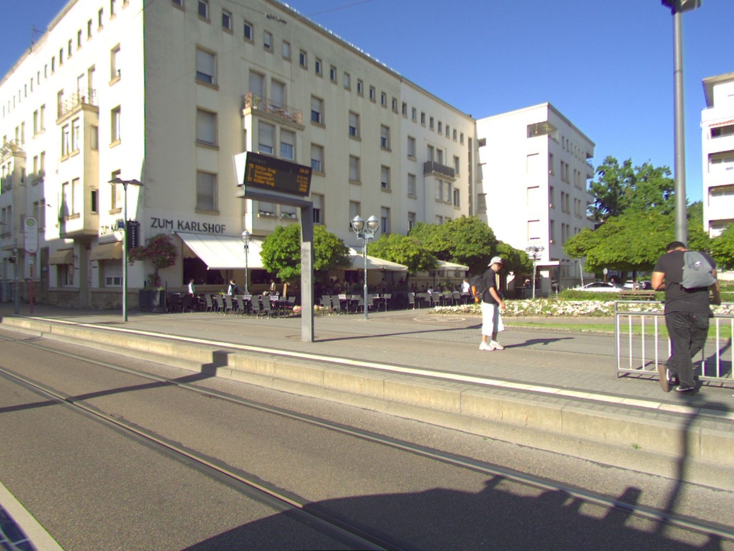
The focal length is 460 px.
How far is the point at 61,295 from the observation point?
28632 millimetres

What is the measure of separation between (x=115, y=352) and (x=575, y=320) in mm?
14108

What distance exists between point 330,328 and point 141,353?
5897 mm

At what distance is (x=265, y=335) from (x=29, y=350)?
18.2 feet

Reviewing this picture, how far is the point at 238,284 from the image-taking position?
25947 mm

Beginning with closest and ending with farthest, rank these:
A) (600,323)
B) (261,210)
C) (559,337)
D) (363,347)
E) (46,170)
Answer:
(363,347)
(559,337)
(600,323)
(261,210)
(46,170)

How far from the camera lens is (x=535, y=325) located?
1435 cm

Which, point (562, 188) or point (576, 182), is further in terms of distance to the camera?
point (576, 182)

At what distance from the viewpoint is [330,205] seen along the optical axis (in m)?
32.0

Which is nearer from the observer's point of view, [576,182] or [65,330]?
[65,330]

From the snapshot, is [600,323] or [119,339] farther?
[600,323]

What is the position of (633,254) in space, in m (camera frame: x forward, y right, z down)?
(28.97, 16.39, -1.27)

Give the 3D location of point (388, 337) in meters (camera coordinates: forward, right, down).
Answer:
(11.09, 0.51, 1.45)

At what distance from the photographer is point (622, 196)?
6729cm

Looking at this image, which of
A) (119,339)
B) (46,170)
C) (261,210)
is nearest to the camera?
(119,339)

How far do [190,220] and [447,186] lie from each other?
88.7ft

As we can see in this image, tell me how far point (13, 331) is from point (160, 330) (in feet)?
21.6

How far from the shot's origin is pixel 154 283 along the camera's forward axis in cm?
2167

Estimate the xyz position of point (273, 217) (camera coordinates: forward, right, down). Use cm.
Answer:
(2693, -557, -336)

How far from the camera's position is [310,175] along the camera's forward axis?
9.20m

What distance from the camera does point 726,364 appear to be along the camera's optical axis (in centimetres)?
512

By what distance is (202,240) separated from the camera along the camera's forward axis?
23.4 metres

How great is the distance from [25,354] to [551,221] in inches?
1798
